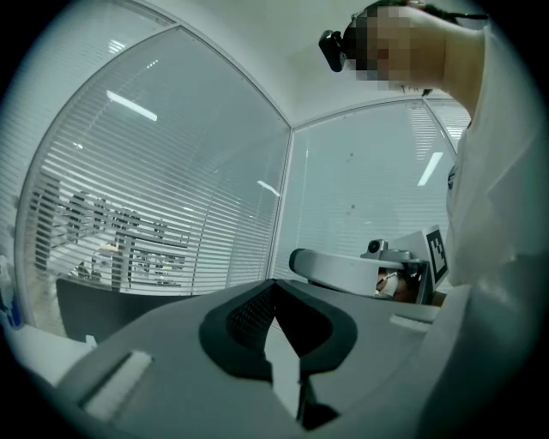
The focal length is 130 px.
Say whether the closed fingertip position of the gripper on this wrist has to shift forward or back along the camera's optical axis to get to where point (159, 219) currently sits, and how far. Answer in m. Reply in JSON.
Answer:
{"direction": "forward", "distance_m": 0.281}

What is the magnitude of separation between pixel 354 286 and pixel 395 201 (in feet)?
2.172

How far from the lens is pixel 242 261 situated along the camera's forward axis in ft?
2.239

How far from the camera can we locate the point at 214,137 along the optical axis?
1.798 feet

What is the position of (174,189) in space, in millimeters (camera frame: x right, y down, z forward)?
(-395, -110, 432)

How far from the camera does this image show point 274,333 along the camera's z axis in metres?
0.571

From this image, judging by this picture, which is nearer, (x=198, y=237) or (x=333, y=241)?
(x=198, y=237)

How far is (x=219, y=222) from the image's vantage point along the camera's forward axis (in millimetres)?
586

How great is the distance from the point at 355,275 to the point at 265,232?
747mm

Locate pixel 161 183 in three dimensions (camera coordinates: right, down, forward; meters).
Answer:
(-0.427, -0.125, 0.391)

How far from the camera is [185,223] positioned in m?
0.467

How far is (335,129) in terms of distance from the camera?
29.86 inches

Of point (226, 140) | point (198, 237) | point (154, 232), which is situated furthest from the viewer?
point (226, 140)

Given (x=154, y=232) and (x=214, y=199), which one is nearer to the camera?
(x=154, y=232)

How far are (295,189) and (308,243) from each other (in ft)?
1.211

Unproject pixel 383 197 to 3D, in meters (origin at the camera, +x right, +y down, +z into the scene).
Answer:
(0.529, -0.095, 0.525)

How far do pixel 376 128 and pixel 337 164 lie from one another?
36.2 cm

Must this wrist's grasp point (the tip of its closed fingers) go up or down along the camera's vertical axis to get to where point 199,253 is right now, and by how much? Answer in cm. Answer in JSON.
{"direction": "down", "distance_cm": 10.5}

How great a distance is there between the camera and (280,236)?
0.824 meters

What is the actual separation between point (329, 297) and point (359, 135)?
37.11 inches

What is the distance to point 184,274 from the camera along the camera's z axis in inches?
17.51

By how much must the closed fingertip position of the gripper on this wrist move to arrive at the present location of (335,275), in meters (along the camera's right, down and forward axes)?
(0.040, -0.007, -0.018)

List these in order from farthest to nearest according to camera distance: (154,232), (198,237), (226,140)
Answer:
(226,140)
(198,237)
(154,232)

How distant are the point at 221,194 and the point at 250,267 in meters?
0.441

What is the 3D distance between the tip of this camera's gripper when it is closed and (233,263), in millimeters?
607

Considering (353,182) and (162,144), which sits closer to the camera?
(162,144)

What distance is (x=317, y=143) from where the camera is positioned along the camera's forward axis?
82.4cm
